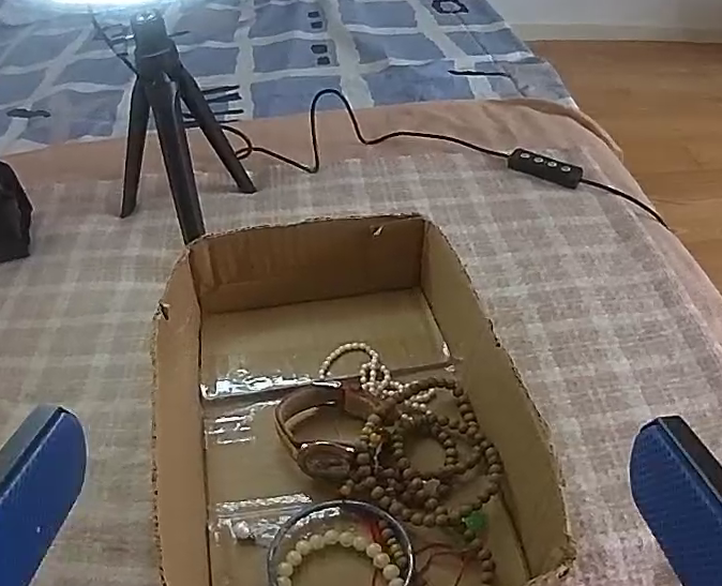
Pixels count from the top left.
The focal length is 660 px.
Input: distance from camera to pixel (185,10)?
Output: 42.4 in
Input: whether pixel (377,472) is farther from the viewer than pixel (707,288)
(yes/no)
Output: No
Input: In the actual world, pixel (113,483) is how far from pixel (311,44)?
Output: 29.0 in
Input: Is it more than 8 in from the camera to pixel (58,329)? (yes/no)
Output: Yes
Input: How distant is pixel (58,329) from pixel (264,13)?
Output: 30.8 in
Input: 22 in: is pixel (264,13) farther than that from the camera? (yes/no)
Output: Yes
Input: quick check: pixel (113,483) or pixel (311,44) closer to cam?
Output: Pixel (113,483)
